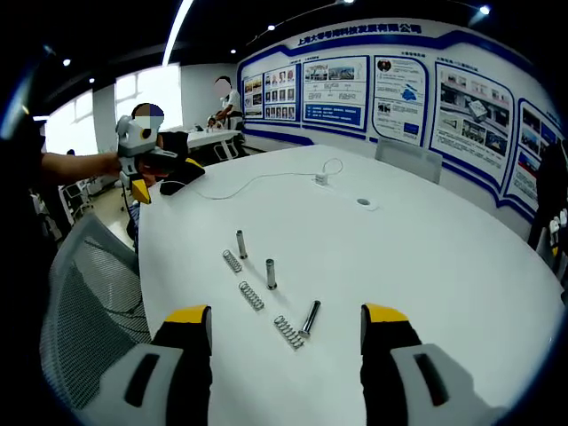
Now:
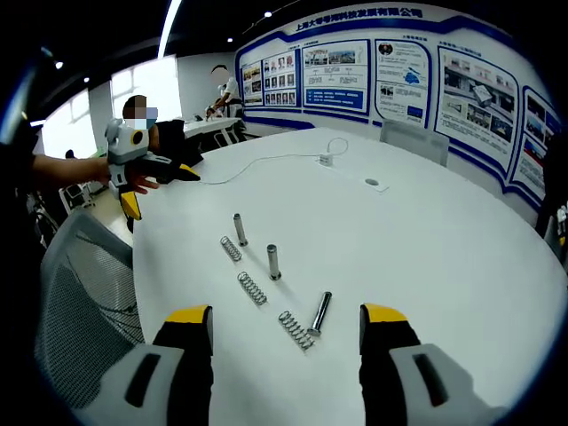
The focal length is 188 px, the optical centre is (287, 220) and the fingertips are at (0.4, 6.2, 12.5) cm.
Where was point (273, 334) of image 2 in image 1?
[269, 336]
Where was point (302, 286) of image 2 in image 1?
[296, 294]
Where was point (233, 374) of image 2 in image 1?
[233, 375]
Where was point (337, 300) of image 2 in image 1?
[324, 308]
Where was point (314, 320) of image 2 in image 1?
[304, 324]
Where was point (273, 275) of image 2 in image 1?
[270, 285]
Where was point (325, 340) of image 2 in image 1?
[313, 341]
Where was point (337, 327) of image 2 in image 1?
[324, 331]
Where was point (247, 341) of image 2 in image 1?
[246, 341]
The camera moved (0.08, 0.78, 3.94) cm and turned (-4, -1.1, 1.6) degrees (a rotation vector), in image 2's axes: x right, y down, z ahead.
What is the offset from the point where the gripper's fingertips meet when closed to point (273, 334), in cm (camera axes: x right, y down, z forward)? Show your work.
In image 1: (269, 336)
Lens distortion: too large to triangulate
Depth by eye ≈ 18.8 cm
Right of the camera ≈ -1.6 cm
Down from the camera ≈ 13.2 cm
Offset = (right, down, depth) − fingertips = (-1.6, 13.2, 18.8) − (0.4, 6.2, 12.5) = (-2.0, 7.0, 6.3) cm
Would the fingertips close on that exact spot? no
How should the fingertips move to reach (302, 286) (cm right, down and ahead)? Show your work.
In image 1: (296, 294)
Lens distortion: small
Without the rotation = (296, 294) rotated by (4, 1.1, -1.6) degrees = (301, 279)
Shift in y = 279 − 286 = -7 px, too small to triangulate
Depth by eye ≈ 24.2 cm
Right of the camera ≈ 2.0 cm
Down from the camera ≈ 8.9 cm
Offset = (right, down, depth) − fingertips = (2.0, 8.9, 24.2) − (0.4, 6.2, 12.5) = (1.6, 2.7, 11.7) cm
Would the fingertips close on that exact spot? no
